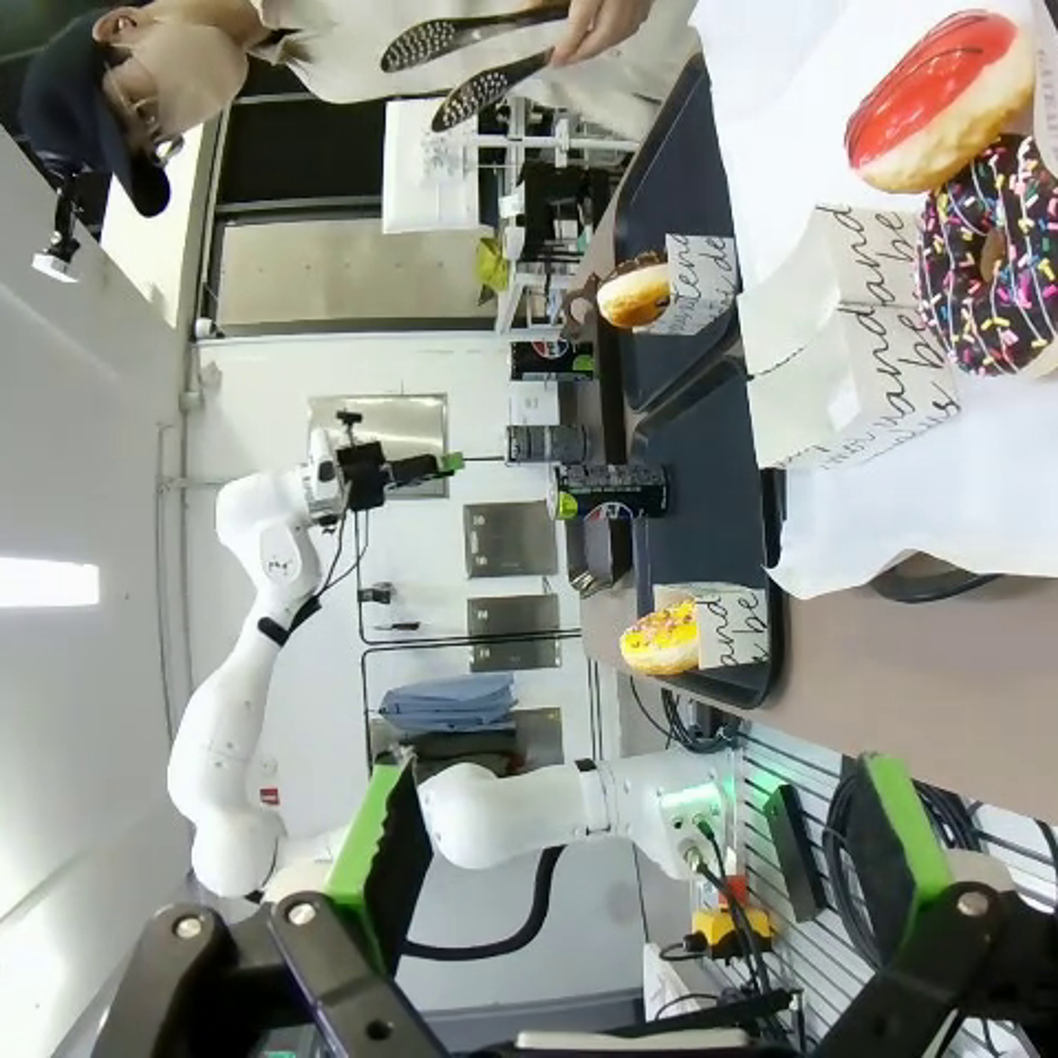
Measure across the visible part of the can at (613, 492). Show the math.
Real size ≈ 11.1 cm
Opposite edges: (552, 492), (666, 492)
Size in the image = 666 - 552 = 114 px
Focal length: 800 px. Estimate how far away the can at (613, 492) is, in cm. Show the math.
Depth = focal length × real size / size in the image = 800 × 11.1 / 114 = 77.9 cm
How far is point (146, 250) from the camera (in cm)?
320.3
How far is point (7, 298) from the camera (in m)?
2.08
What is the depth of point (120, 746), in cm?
270.3
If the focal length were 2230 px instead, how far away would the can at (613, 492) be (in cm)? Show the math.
Depth = focal length × real size / size in the image = 2230 × 11.1 / 114 = 217.1 cm
